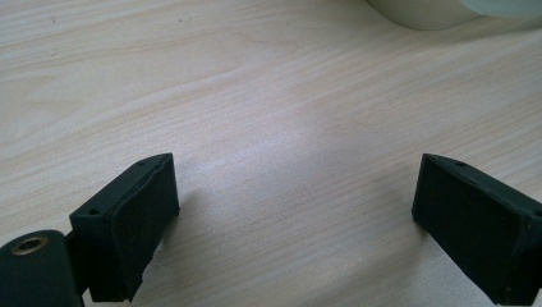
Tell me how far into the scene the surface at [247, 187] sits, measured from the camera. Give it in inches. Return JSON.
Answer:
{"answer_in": 4}
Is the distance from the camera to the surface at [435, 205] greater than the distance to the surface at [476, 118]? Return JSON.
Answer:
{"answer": false}
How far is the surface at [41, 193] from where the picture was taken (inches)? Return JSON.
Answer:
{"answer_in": 4}
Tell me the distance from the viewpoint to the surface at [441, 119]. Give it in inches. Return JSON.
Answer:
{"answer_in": 5}
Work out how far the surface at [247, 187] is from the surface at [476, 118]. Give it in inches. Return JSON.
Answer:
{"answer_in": 4}
